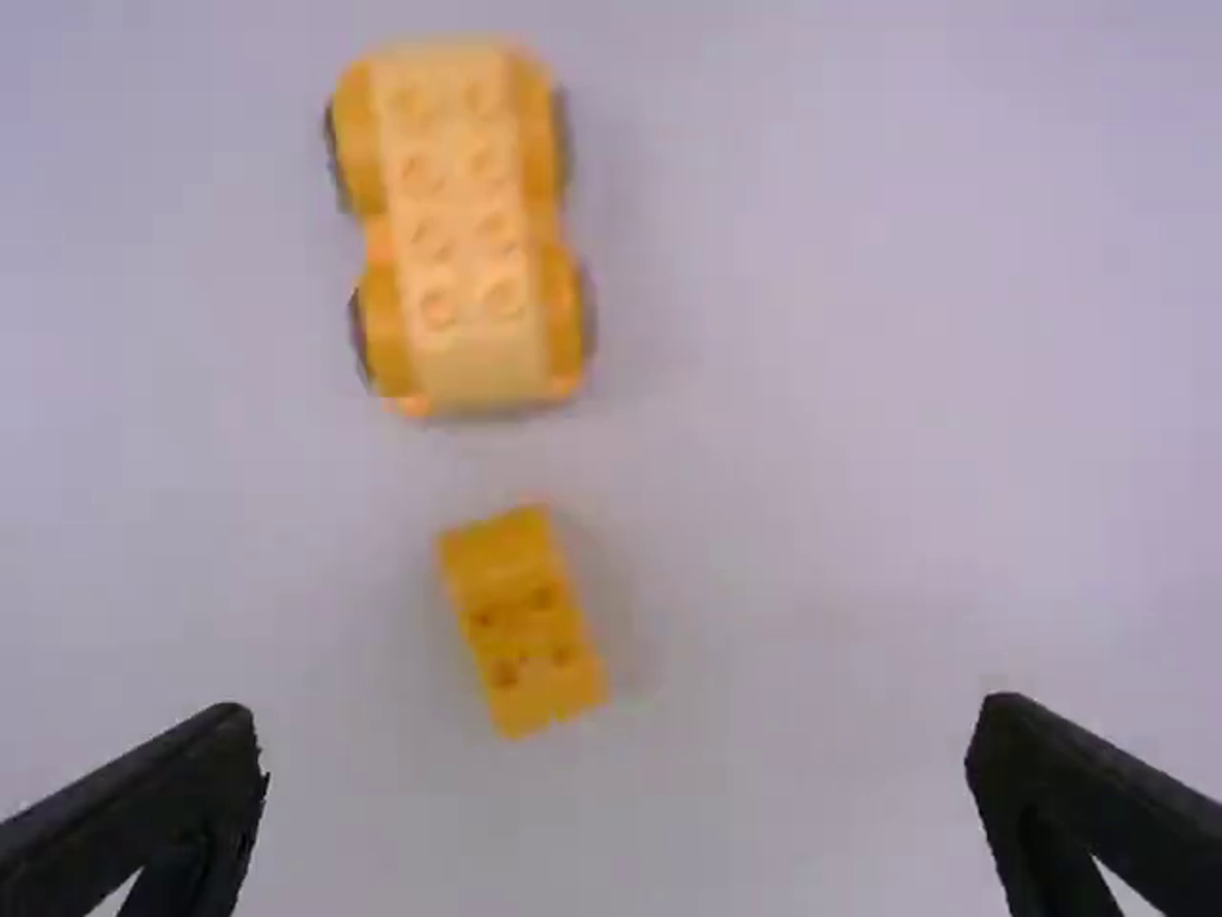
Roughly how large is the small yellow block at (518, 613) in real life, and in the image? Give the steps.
Physical span ≈ 5.8 cm
Endpoints: (486, 521), (557, 721)
Span in pixels = √((557 − 486)² + (721 − 521)²) = 212 px
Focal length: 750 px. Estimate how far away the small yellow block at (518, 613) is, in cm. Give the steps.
Depth = focal length × physical span / span in pixels = 750 × 5.8 / 212 = 20.5 cm
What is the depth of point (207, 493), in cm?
21.0
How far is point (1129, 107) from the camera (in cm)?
24.8
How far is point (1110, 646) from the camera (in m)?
0.250
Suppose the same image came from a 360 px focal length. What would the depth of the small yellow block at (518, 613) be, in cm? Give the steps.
Depth = focal length × physical span / span in pixels = 360 × 5.8 / 212 = 9.8 cm
